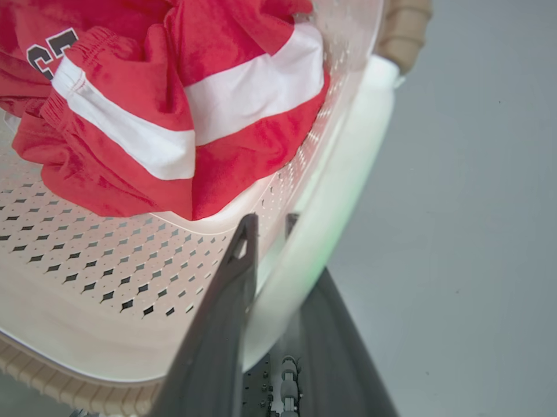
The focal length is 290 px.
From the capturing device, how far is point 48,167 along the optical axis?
0.185 m

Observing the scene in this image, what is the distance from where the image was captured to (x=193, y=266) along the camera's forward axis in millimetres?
187

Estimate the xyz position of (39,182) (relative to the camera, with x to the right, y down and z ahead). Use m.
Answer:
(-0.169, -0.018, 0.190)

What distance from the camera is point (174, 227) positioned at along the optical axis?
0.681 ft

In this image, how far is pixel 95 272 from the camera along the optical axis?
6.63 inches

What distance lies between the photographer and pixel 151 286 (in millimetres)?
172

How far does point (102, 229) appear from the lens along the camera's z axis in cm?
18.9

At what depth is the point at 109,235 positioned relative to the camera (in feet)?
0.616

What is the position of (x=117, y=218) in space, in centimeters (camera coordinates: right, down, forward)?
(-11.5, 0.7, 19.8)

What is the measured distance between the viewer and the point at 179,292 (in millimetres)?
173

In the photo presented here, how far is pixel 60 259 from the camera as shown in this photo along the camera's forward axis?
166 millimetres
